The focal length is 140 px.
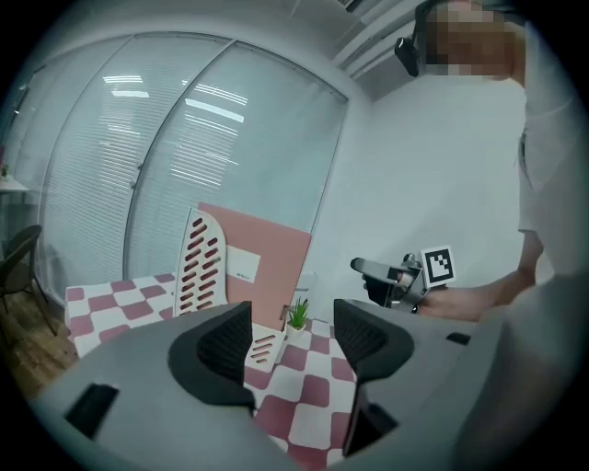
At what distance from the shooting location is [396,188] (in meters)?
0.72

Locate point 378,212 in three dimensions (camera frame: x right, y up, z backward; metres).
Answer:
(0.515, 0.139, -0.804)

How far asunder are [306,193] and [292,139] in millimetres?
374

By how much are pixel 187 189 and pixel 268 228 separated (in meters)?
0.69

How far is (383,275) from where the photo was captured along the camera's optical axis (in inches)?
8.22

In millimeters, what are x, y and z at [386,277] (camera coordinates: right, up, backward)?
(152, -74, -206)

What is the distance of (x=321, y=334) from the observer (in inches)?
17.39

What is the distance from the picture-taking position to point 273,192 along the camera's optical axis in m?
0.80

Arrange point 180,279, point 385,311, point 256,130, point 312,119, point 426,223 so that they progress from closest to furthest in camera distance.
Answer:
point 385,311 < point 180,279 < point 426,223 < point 256,130 < point 312,119

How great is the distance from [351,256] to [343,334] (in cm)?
90.3

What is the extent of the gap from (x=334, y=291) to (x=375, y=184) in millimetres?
817

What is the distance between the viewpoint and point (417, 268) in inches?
7.56

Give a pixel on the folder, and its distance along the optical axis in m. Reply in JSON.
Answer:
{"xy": [267, 262], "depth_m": 0.238}

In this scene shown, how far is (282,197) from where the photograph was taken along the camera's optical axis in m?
0.82

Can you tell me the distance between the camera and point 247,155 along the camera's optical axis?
0.71m

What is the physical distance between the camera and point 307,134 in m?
0.83

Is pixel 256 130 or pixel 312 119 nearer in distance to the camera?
pixel 256 130

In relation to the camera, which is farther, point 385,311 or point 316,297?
point 316,297
